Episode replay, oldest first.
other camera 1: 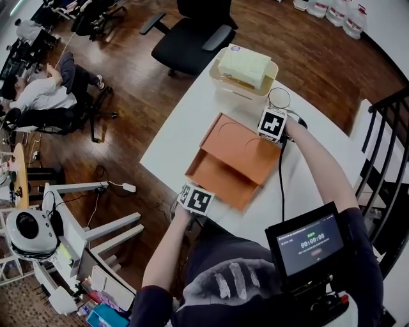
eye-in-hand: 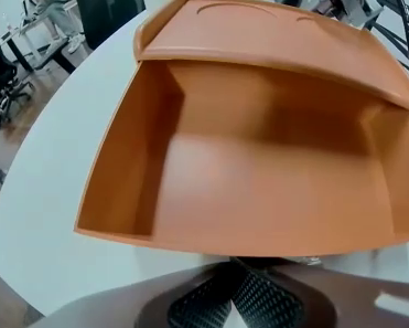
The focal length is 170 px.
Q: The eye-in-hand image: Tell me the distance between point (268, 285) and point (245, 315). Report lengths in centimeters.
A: About 4.5 cm apart.
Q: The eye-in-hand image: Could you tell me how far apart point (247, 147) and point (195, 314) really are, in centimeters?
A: About 12.6 cm.
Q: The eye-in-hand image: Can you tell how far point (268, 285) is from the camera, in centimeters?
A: 6.1 cm or so.
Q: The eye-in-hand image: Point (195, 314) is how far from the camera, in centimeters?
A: It's about 6.3 cm away.
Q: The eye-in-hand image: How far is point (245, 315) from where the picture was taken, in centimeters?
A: Looks like 7.9 cm.
